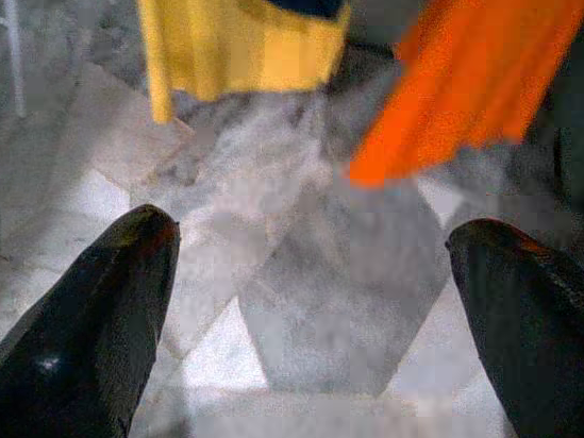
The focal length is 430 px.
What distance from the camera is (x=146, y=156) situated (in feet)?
2.856

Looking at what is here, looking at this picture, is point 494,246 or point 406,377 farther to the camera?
point 406,377

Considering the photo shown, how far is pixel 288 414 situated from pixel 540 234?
614mm

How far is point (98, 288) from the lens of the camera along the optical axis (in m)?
0.065

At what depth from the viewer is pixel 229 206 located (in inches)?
32.92

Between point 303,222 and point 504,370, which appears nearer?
point 504,370

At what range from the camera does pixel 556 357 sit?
0.221ft

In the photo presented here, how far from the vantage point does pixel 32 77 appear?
928 millimetres

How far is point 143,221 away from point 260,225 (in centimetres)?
73.8

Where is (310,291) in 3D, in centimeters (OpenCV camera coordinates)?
(3.2, 13.2, 77.9)

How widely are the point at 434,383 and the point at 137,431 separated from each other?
492 mm

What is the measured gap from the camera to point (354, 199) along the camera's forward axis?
873mm

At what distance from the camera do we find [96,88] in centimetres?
93.2

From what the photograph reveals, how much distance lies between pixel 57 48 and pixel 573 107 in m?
1.120

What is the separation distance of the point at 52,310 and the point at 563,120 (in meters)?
1.065

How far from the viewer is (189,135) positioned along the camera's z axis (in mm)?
903

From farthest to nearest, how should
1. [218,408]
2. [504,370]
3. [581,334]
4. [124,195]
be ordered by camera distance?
[124,195] → [218,408] → [504,370] → [581,334]

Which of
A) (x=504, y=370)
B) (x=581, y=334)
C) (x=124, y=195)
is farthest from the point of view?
(x=124, y=195)

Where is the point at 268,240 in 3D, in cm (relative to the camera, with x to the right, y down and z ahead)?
(-4.5, 4.2, 81.3)

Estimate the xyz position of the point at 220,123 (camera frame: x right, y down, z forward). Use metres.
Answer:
(-0.154, -0.204, 0.923)

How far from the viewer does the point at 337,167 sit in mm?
902

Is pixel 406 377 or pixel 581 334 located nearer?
pixel 581 334

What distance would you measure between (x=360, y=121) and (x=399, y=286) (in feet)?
1.251
